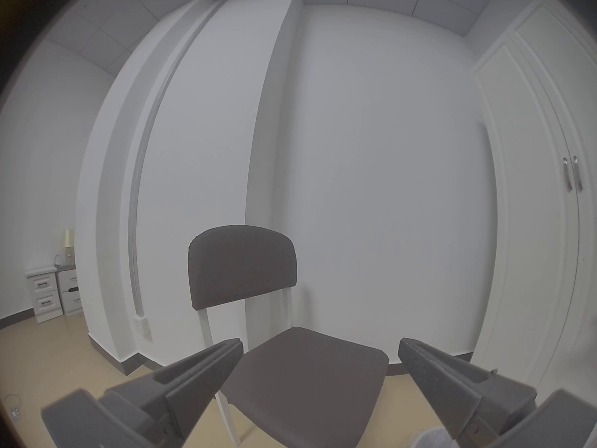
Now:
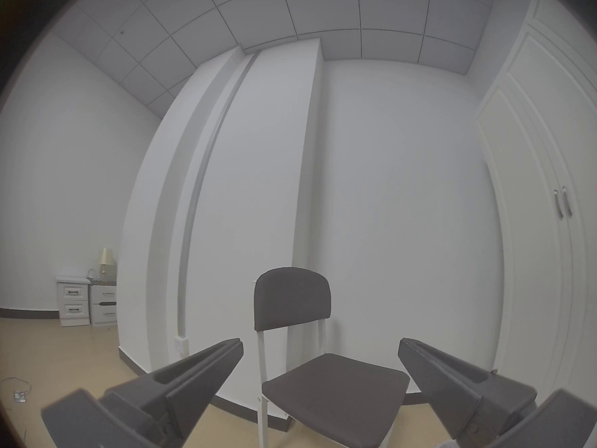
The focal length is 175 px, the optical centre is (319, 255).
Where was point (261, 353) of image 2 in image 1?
[206, 335]
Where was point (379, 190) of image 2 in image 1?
[357, 138]
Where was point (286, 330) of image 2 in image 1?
[242, 303]
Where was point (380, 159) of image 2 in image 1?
[360, 104]
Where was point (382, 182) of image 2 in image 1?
[362, 129]
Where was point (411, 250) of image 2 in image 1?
[393, 209]
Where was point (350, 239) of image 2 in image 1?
[322, 193]
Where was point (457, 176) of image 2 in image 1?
[448, 132]
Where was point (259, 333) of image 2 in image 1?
[201, 312]
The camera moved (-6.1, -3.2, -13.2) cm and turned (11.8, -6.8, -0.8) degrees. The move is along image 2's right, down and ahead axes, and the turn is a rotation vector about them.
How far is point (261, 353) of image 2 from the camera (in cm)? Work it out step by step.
Match in image 1: (206, 335)
Lens distortion: too large to triangulate
Depth ~ 47.8 cm
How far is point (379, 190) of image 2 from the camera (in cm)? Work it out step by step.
Match in image 1: (357, 138)
Lens distortion: too large to triangulate
Depth ~ 96.9 cm
